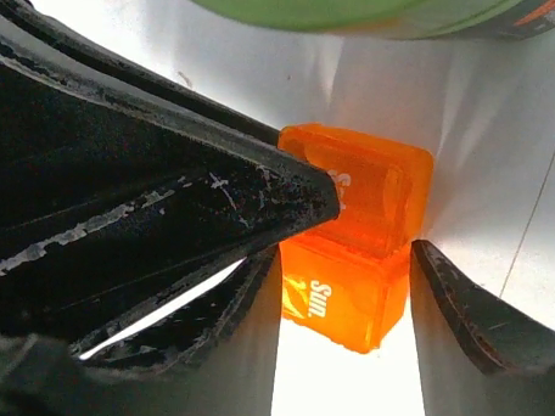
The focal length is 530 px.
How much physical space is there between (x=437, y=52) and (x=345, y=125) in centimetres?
3.5

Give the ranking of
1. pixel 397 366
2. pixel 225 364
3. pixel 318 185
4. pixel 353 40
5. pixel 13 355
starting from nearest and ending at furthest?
pixel 13 355
pixel 225 364
pixel 318 185
pixel 353 40
pixel 397 366

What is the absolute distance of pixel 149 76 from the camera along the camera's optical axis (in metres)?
0.135

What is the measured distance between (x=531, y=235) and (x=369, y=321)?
0.164 ft

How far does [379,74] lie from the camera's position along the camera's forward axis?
145 millimetres

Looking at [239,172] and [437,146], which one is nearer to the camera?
[239,172]

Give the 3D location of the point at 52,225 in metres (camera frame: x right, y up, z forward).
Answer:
(-0.041, -0.003, 0.105)

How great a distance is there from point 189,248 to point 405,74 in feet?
0.245

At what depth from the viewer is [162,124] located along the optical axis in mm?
105

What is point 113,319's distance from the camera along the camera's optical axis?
115 mm

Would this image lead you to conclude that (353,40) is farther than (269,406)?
Yes

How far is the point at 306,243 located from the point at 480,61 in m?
0.068

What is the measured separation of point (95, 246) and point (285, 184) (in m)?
0.042

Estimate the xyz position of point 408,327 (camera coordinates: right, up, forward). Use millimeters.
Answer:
(42, -38, 162)

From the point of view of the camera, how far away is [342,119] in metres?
0.155

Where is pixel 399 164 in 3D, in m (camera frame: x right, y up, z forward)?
(0.031, 0.011, 0.130)

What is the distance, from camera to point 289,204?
125 millimetres

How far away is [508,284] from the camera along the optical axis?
141 mm

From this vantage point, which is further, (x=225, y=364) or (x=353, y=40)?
(x=353, y=40)

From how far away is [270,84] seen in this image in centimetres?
16.5

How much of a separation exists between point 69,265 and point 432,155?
0.094 m

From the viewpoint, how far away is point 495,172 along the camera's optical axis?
135 millimetres

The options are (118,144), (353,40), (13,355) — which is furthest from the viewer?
(353,40)
